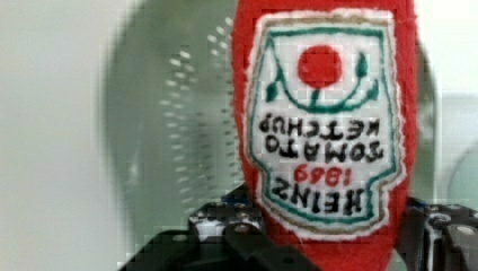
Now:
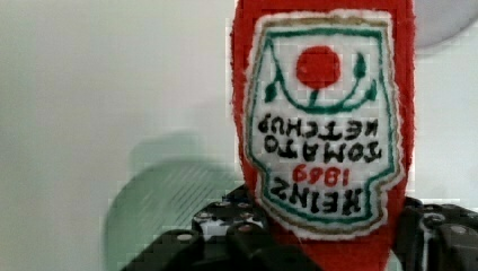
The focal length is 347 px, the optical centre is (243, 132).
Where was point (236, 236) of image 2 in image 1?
on the gripper
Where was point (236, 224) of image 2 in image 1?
on the gripper
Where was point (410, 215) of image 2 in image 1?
on the gripper
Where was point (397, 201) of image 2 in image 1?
on the gripper
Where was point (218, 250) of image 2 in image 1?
on the gripper
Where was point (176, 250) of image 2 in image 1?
on the gripper
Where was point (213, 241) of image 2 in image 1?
on the gripper
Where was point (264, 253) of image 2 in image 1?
on the gripper
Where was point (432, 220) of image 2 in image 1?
on the gripper
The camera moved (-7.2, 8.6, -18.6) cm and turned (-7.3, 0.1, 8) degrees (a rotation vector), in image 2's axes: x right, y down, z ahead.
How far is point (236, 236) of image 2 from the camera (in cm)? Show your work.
Same point in image 1: it moves with the camera, so can't triangulate
Depth ≈ 10.6 cm
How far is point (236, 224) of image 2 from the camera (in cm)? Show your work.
Same point in image 1: it moves with the camera, so can't triangulate
Depth ≈ 11.3 cm
